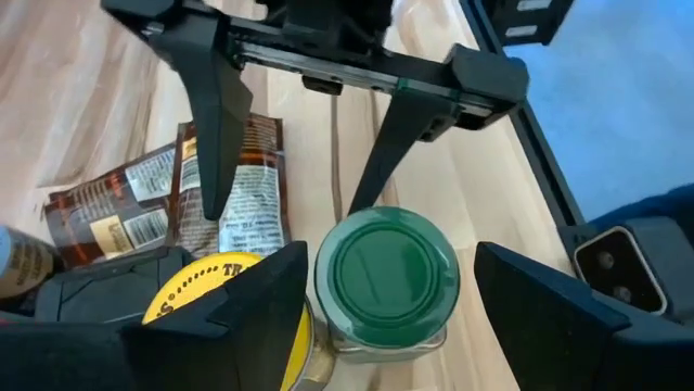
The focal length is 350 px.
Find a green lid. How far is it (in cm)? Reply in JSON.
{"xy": [386, 264], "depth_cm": 9.5}
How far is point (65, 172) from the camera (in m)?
0.257
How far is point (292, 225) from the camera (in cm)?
23.0
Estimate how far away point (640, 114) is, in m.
1.179
